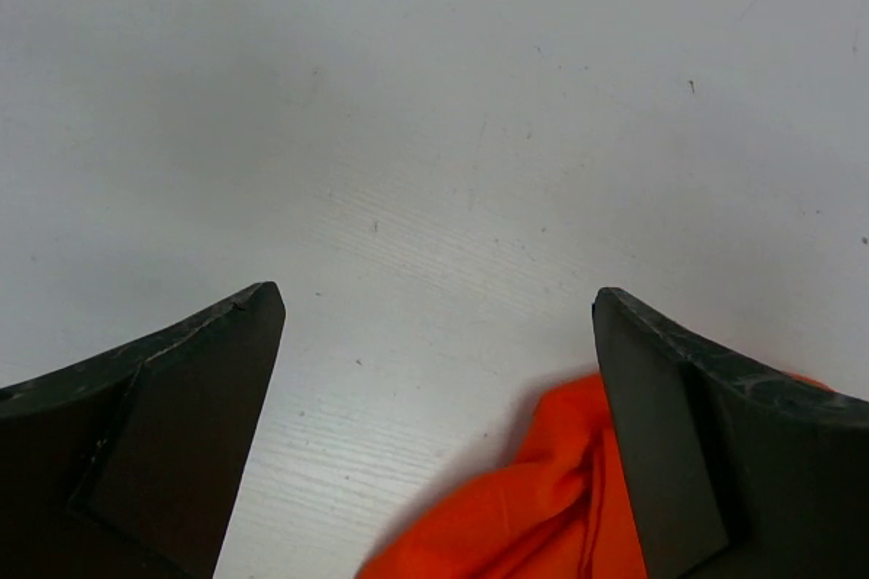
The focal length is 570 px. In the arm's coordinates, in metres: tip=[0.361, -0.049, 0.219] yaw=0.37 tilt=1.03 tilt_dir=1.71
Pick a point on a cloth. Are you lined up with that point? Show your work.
Cloth: at (548, 517)
Going straight down, the gripper lands at: (331, 295)
Gap right in the image ~ 0.126 m
Gap up in the image ~ -0.132 m
Image right, in the arm's axes = (cos(yaw), sin(yaw)) = (cos(0.37), sin(0.37)) = (0.932, 0.362)
Image up, in the arm's axes = (-sin(yaw), cos(yaw)) = (-0.362, 0.932)
Move = gap right * image right + gap up * image up = 0.126 * (0.932, 0.362) + (-0.132) * (-0.362, 0.932) = (0.165, -0.077) m
New position = tip + move = (0.361, -0.049) + (0.165, -0.077) = (0.526, -0.126) m
Distance to move = sqrt(0.165**2 + (-0.077)**2) = 0.182 m
Lined up (within 0.02 m)? 0.182 >= 0.02, so no
